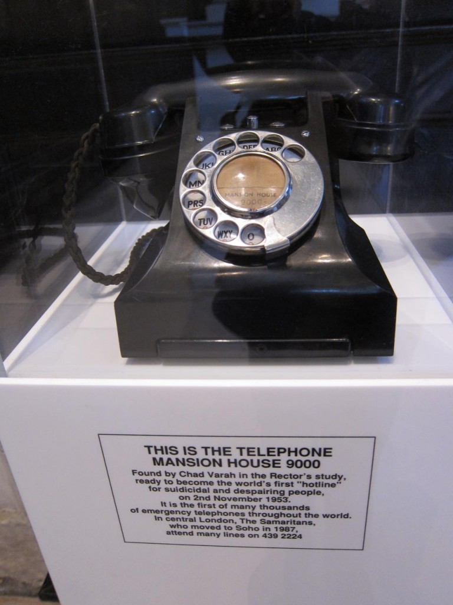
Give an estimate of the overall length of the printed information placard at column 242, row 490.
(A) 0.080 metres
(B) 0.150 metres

B

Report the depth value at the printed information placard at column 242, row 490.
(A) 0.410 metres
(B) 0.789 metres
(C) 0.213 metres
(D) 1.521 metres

A

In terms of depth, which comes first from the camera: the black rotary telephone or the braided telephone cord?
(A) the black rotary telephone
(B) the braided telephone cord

A

